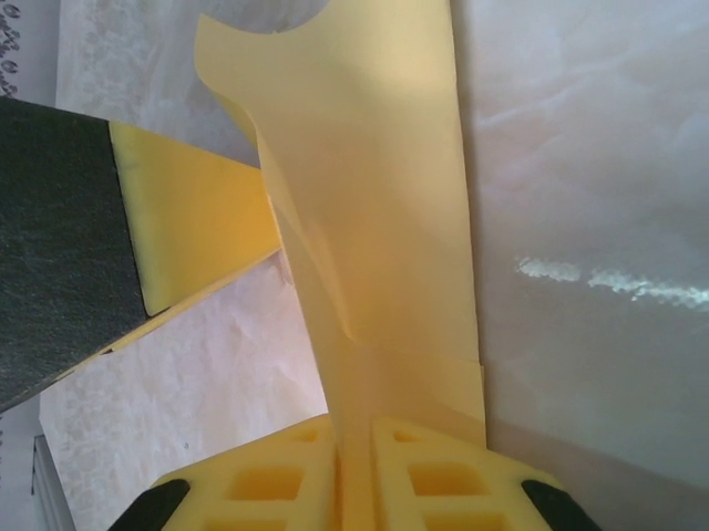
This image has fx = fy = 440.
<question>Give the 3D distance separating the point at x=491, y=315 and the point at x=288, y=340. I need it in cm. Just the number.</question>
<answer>7.1</answer>
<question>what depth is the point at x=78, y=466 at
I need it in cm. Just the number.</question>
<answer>35.2</answer>
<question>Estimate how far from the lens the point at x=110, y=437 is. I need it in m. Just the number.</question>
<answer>0.284</answer>
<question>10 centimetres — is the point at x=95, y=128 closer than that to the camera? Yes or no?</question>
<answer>Yes.</answer>
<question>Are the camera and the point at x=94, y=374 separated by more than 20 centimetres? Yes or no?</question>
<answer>Yes.</answer>
